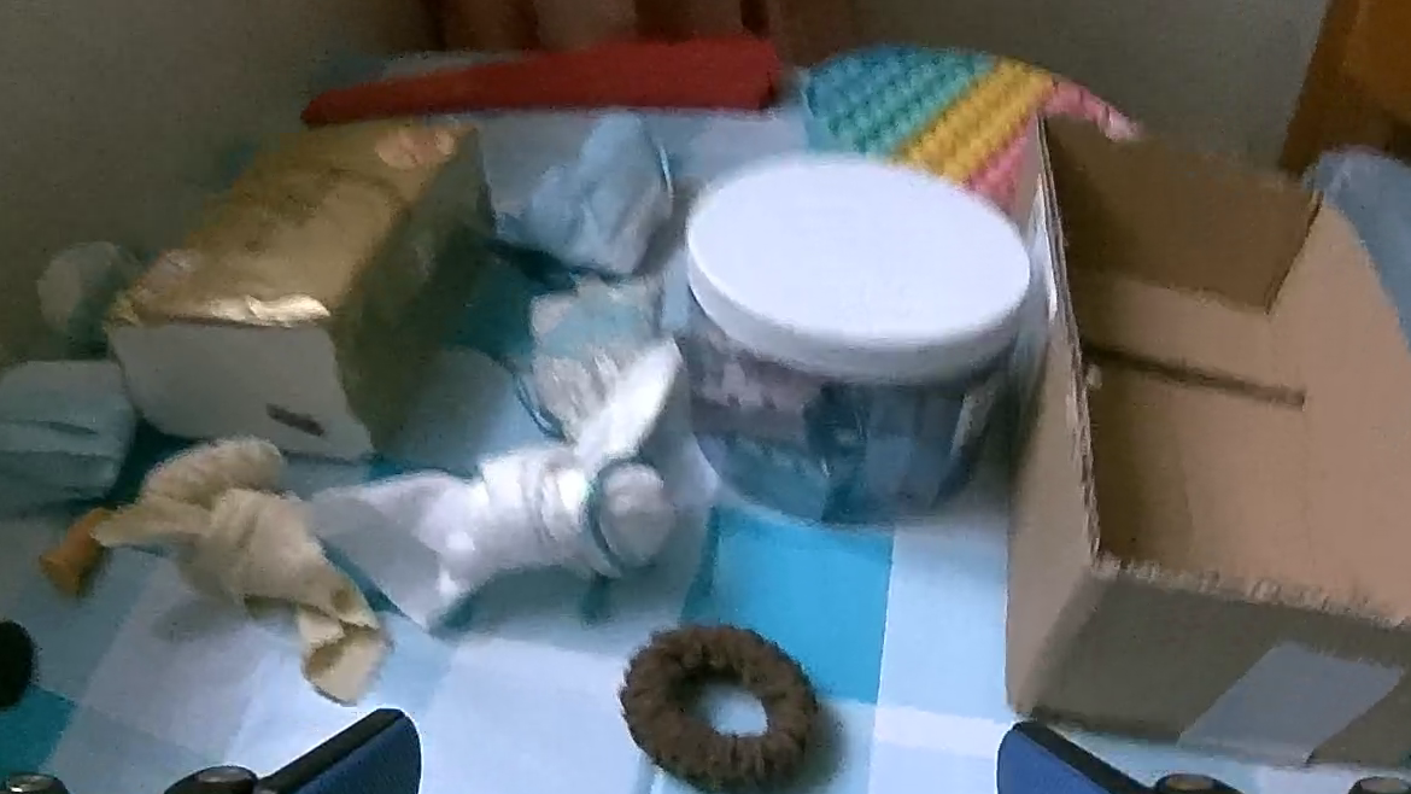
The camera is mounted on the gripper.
To tow the beige cloth seen at (x=210, y=502) further from the centre of the photo, which side of it should the rope be tied to, right or left? Left
If the beige cloth seen at (x=210, y=502) must end up exactly halfway across the photo, which way does it travel, right or left? Right
